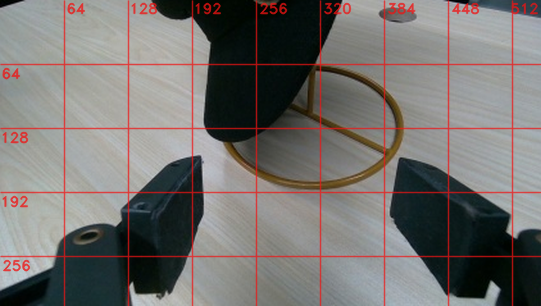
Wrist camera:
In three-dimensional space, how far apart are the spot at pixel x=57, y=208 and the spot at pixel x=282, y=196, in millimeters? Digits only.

163

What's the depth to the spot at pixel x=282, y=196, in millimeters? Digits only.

199

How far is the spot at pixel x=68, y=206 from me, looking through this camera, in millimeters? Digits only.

200

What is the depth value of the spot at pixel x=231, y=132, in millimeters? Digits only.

159

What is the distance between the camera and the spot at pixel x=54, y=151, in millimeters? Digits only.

237

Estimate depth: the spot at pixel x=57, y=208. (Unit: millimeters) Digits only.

200

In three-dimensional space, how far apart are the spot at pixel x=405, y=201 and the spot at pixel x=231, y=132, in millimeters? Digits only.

99

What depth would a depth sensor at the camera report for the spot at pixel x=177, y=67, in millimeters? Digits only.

320

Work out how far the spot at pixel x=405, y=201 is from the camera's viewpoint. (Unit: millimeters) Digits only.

93

